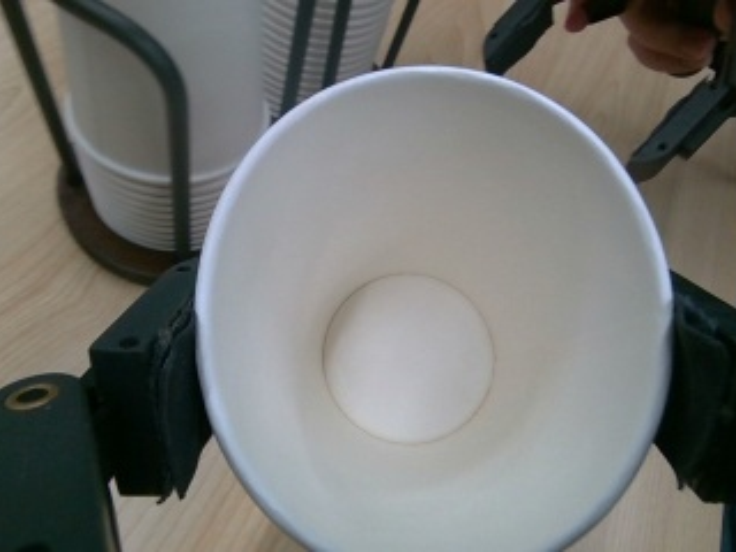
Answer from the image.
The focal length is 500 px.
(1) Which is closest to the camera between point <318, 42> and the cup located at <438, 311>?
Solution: cup located at <438, 311>
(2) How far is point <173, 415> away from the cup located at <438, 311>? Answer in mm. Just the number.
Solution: 76
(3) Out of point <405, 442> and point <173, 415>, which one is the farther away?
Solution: point <405, 442>
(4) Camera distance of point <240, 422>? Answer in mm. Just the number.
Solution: 75
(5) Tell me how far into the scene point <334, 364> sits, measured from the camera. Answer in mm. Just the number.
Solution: 130
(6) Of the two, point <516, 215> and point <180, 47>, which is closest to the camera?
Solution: point <516, 215>
